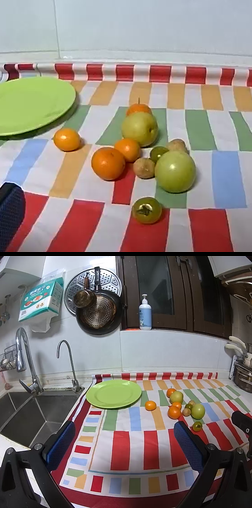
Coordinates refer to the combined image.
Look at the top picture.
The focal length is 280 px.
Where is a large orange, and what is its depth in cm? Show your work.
Position in the image: (108, 163)
Opposite edges: (95, 152), (122, 174)
Size in the image = sqrt((122 - 95)^2 + (174 - 152)^2) = 35 px
Physical size: about 4.2 cm
Distance = focal length * physical size / size in the image = 280 * 4.2 / 35 = 33.6 cm
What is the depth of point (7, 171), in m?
0.34
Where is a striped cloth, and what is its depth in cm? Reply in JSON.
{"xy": [227, 165], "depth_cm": 35.3}
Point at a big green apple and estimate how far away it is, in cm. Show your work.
Position in the image: (174, 171)
Opposite edges: (169, 151), (181, 192)
Size in the image = sqrt((181 - 169)^2 + (192 - 151)^2) = 43 px
Physical size: about 4.9 cm
Distance = focal length * physical size / size in the image = 280 * 4.9 / 43 = 31.9 cm
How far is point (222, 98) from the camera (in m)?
0.52
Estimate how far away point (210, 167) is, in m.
0.35
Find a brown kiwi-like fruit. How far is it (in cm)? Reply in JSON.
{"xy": [144, 167], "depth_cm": 32.6}
